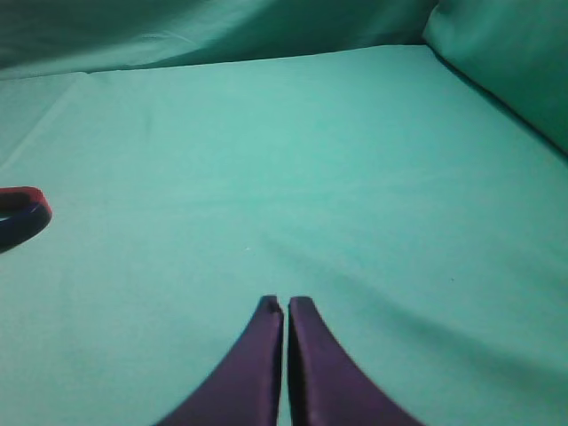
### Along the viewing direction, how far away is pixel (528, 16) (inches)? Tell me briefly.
From where the picture was taken, pixel (528, 16) is about 15.8 inches away.

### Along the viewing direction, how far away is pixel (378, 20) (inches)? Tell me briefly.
From where the picture was taken, pixel (378, 20) is about 23.7 inches away.

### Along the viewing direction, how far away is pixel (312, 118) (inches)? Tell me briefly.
From where the picture was taken, pixel (312, 118) is about 18.7 inches away.

